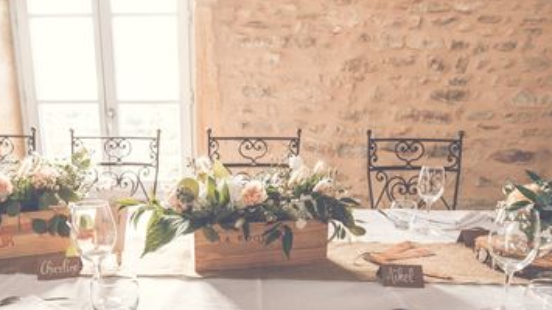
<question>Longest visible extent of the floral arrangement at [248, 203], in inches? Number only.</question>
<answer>16.5</answer>
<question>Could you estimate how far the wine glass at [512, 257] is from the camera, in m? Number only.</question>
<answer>0.879</answer>
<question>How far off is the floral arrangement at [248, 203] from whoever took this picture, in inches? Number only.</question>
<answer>40.4</answer>
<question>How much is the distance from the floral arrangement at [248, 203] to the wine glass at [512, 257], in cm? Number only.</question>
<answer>43.7</answer>
